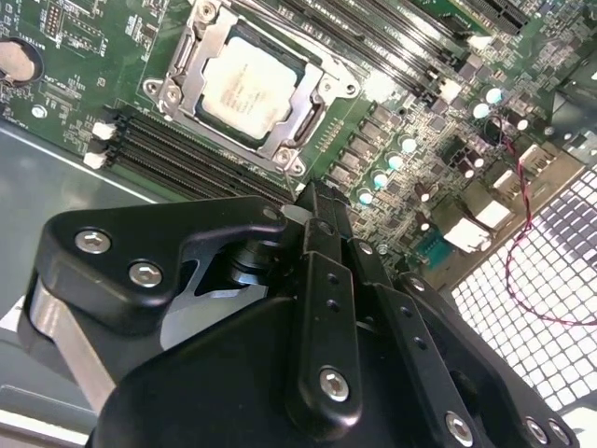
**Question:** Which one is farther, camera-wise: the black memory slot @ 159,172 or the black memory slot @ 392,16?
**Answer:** black memory slot @ 159,172

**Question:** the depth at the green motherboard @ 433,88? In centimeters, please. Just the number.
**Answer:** 18.7

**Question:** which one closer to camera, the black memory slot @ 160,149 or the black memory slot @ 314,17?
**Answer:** black memory slot @ 314,17

